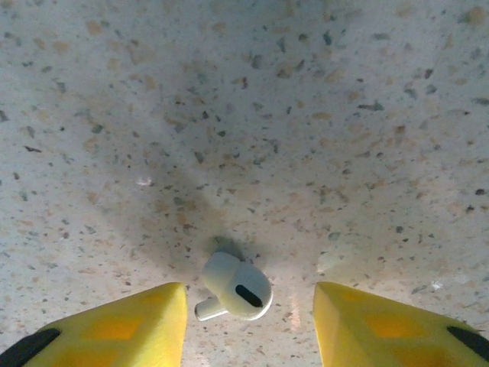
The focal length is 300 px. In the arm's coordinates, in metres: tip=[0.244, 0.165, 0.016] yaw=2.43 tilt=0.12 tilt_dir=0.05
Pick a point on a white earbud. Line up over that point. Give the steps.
White earbud: pixel (237, 290)
Spot straight below the gripper: (250, 297)
Gap right in the picture ≈ -0.002 m
Gap up in the picture ≈ 0.009 m
Picture right, in the arm's axes = (cos(yaw), sin(yaw)) = (cos(2.43), sin(2.43)) = (-0.757, 0.653)
Picture up, in the arm's axes = (-sin(yaw), cos(yaw)) = (-0.653, -0.757)
Move = gap right * picture right + gap up * picture up = -0.002 * (-0.757, 0.653) + 0.009 * (-0.653, -0.757) = (-0.004, -0.008) m
New position = tip + move = (0.244, 0.165) + (-0.004, -0.008) = (0.240, 0.157) m
Distance to move = sqrt((-0.004)^2 + (-0.008)^2) = 0.009 m
Already lined up (within 0.02 m)? 0.009 < 0.02, so yes
